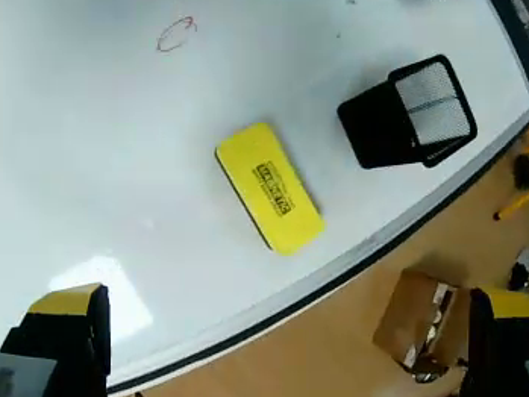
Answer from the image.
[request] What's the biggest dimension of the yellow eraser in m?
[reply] I make the yellow eraser about 0.109 meters.
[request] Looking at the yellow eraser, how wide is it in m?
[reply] About 0.049 meters, judging by the image.
